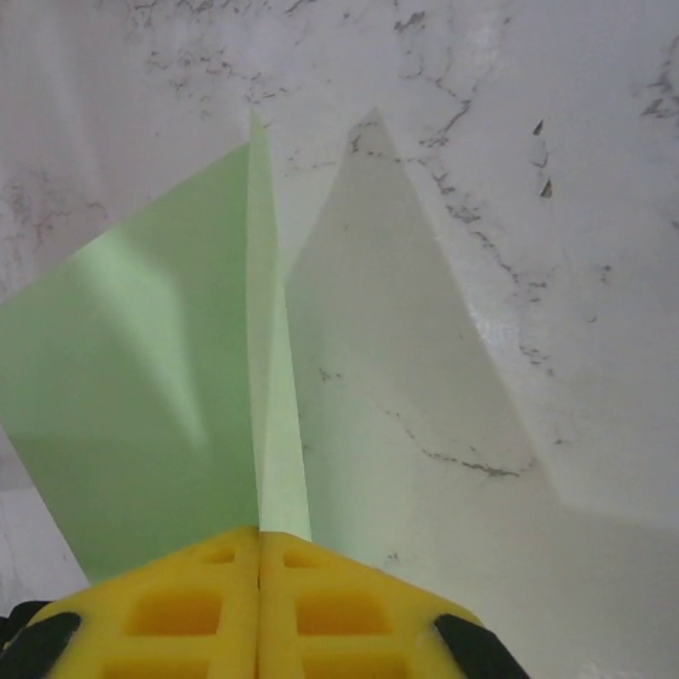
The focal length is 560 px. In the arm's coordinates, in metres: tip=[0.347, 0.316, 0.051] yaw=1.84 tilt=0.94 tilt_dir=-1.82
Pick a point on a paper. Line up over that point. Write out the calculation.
Paper: at (133, 374)
Where the gripper would land: (396, 513)
Gap right in the image ~ -0.040 m
Gap up in the image ~ 0.030 m
Image right, in the arm's axes = (cos(yaw), sin(yaw)) = (cos(1.84), sin(1.84)) = (-0.266, 0.964)
Image up, in the arm's axes = (-sin(yaw), cos(yaw)) = (-0.964, -0.266)
Move = gap right * image right + gap up * image up = -0.040 * (-0.266, 0.964) + 0.030 * (-0.964, -0.266) = (-0.018, -0.047) m
New position = tip + move = (0.347, 0.316) + (-0.018, -0.047) = (0.329, 0.269) m
Distance to move = sqrt((-0.018)**2 + (-0.047)**2) = 0.050 m
Lined up before the move (within 0.02 m)? 0.050 >= 0.02, so no
